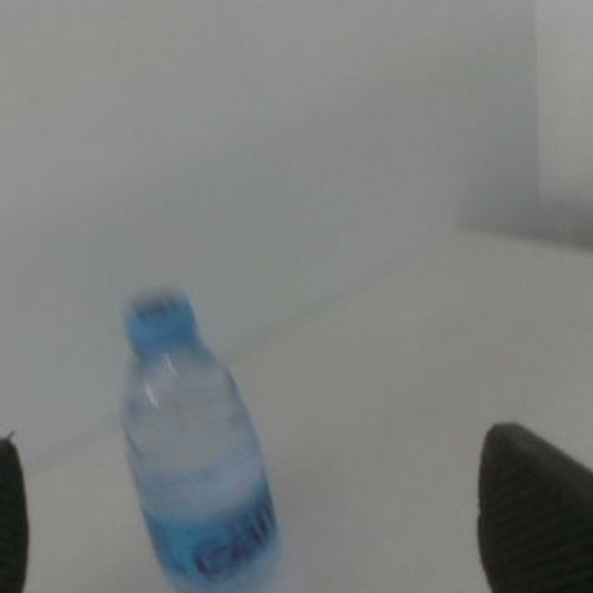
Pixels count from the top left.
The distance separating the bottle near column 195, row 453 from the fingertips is 9 in.
